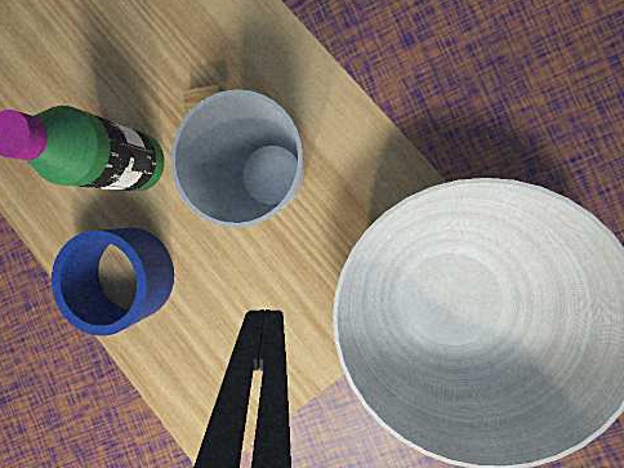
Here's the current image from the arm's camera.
Input: Where does the cup sit, left or right, with respect to the gripper?
Output: left
Input: The bowl seen at (485, 324), left or right of the fingertips, and how much in m?
Output: right 0.172 metres
Input: lateral delta fingertips to the bottle
Use m.
Output: left 0.144 metres
Input: Which of these is nearer to the robot's fingertips: the roll of tape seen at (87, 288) or the spot at pixel (615, 25)?
Output: the roll of tape
Input: Could you estimate how far the spot at pixel (390, 81) is from the fingertips of the gripper in m?
Output: 0.270 metres
Input: Tell me how far the end effector's fingertips are from the spot at pixel (588, 68). Use m.
Output: 0.341 metres
Input: How far ahead, along the approach direction, is the bottle from the gripper fingers in m?
Output: 0.158 metres
Input: How far must the end effector move forward until its tips are level with the cup in m?
Output: 0.220 metres
